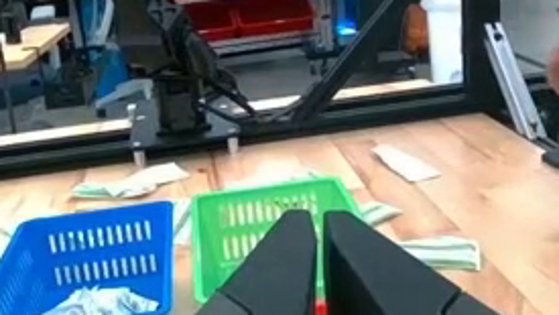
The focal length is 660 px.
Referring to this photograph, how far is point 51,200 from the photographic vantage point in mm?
659

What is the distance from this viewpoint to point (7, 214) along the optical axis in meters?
0.637

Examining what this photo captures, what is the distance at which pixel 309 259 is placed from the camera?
0.086 m

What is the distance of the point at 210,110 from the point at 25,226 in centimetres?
32.3

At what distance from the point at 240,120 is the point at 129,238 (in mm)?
301

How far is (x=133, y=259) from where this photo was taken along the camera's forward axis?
1.612 ft

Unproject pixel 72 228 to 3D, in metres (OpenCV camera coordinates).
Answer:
(-0.154, 0.052, 0.485)

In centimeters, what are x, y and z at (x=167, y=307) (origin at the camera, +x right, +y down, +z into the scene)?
(-6.1, 8.1, 35.8)

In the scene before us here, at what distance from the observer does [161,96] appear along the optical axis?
2.423 feet

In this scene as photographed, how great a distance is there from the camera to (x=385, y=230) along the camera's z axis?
538 millimetres

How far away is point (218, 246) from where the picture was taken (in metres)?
0.476

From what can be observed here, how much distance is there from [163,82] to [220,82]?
0.217ft

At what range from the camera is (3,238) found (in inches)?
23.21

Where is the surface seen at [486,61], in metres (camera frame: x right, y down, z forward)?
(0.240, -0.112, 0.768)

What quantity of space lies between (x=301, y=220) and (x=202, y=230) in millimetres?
359

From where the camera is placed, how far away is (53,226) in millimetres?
484

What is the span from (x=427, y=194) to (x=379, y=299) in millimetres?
536
